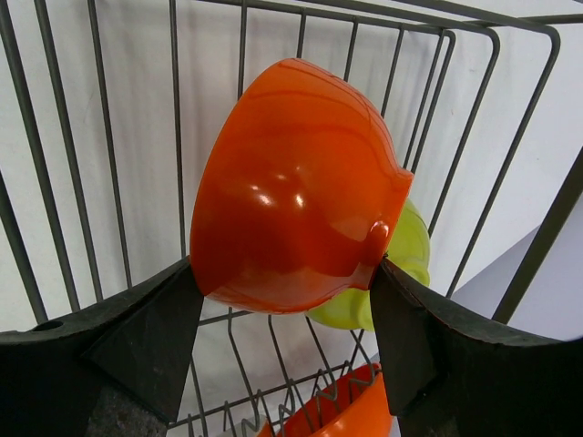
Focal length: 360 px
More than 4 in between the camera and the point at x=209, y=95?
yes
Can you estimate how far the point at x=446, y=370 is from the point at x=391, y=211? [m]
0.069 m
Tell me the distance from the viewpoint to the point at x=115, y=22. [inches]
6.1 in
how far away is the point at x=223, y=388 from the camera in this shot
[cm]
32.1 cm
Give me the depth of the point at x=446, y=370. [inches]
2.6 in
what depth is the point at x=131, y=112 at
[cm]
17.6 cm
